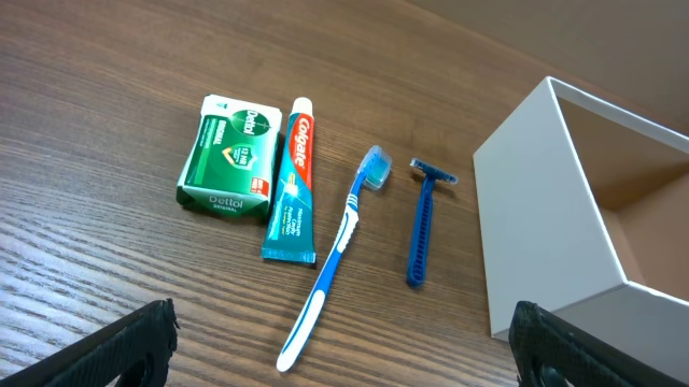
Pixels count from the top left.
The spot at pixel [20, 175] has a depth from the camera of 20.2 centimeters.
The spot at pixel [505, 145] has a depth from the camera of 30.0 centimeters.
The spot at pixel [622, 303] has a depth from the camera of 17.7 centimeters.
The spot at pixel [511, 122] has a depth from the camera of 30.2 centimeters.
